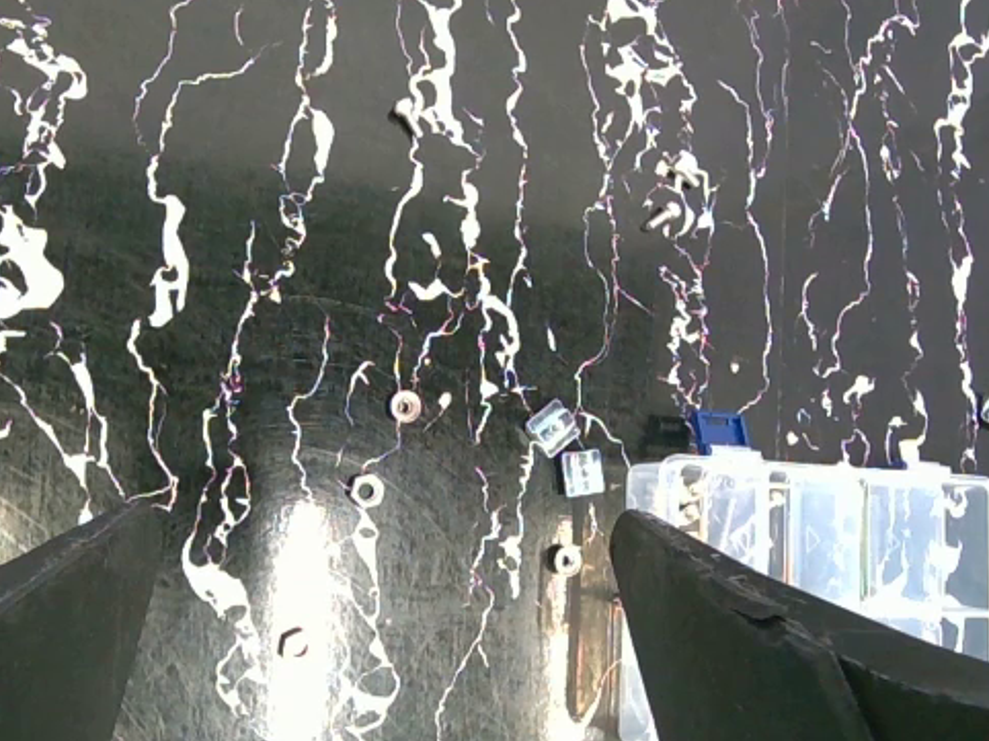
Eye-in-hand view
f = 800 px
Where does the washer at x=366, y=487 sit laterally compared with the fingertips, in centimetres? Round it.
Left 1 centimetre.

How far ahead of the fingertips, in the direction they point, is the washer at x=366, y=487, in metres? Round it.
0.11 metres.

